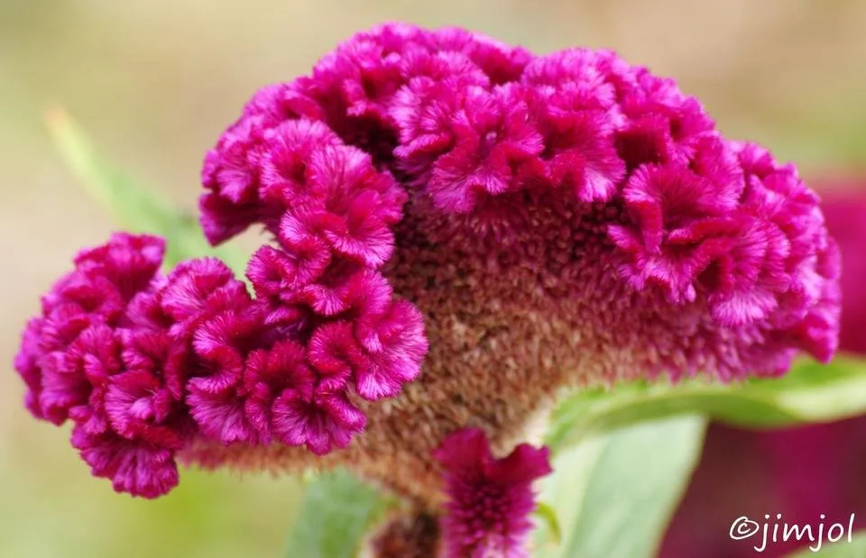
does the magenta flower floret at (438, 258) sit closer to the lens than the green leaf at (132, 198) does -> Yes.
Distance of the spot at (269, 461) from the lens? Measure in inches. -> 7.6 in.
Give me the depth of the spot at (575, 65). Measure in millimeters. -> 188 mm.
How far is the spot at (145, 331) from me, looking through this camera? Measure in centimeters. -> 18.4 cm.
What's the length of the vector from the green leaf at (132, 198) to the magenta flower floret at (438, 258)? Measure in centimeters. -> 7.6 cm.
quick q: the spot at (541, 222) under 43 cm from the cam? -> Yes.
